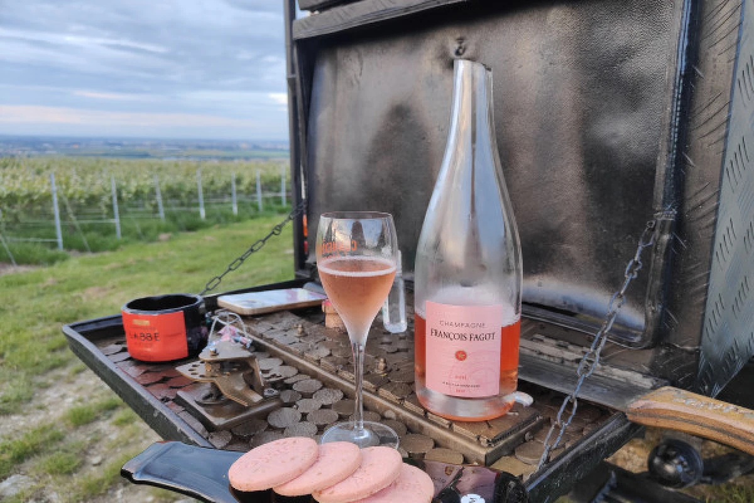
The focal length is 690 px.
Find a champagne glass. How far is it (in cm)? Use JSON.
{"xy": [357, 297], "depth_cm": 51.5}
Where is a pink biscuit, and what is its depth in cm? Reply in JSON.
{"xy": [273, 464], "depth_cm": 45.5}
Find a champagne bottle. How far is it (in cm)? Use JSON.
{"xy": [468, 268], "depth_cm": 60.5}
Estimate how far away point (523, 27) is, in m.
0.742
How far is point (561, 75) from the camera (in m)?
0.717
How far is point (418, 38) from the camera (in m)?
0.858
